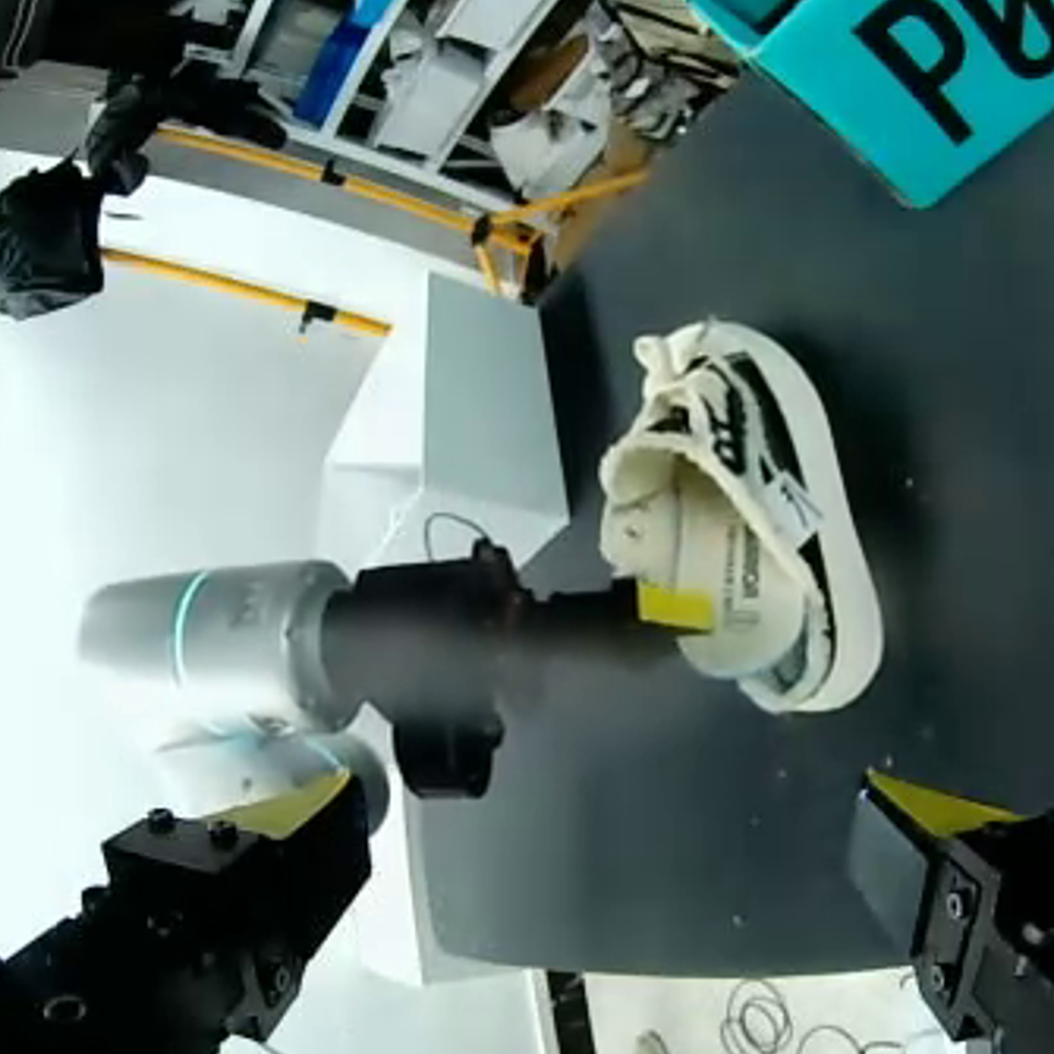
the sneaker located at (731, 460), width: approximately 12.7 cm
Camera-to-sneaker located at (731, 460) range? approximately 31.8 cm
